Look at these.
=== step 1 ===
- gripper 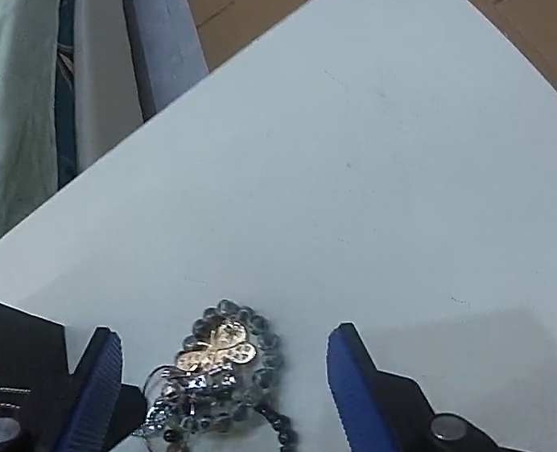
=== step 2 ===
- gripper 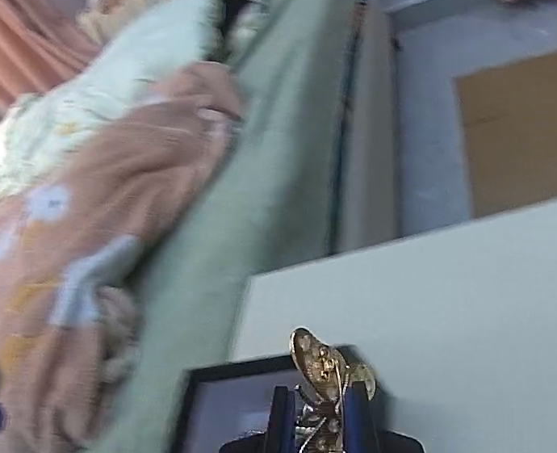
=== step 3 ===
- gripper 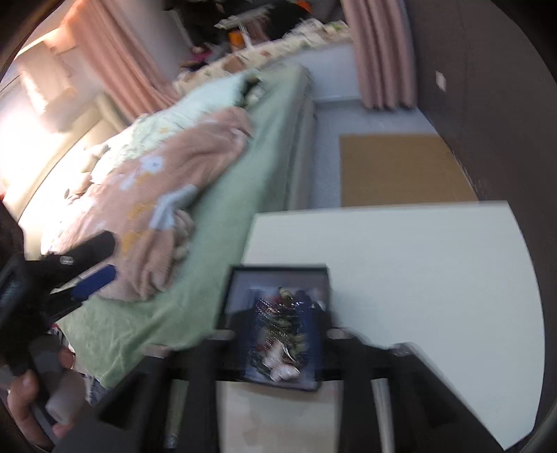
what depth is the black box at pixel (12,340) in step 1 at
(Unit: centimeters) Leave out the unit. 26.2
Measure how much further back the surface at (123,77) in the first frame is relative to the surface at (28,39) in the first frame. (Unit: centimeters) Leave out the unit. 25.2
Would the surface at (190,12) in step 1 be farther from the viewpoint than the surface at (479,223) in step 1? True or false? true
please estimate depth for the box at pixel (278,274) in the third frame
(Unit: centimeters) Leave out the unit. 22.2
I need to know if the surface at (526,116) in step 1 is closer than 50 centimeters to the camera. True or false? true
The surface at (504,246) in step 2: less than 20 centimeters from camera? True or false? false
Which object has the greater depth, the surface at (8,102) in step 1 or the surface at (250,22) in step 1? surface at (250,22) in step 1
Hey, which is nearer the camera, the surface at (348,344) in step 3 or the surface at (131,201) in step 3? surface at (348,344) in step 3
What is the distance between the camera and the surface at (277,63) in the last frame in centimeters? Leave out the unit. 117.9
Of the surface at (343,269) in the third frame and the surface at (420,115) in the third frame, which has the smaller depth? surface at (343,269) in the third frame
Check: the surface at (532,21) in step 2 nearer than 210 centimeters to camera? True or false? true
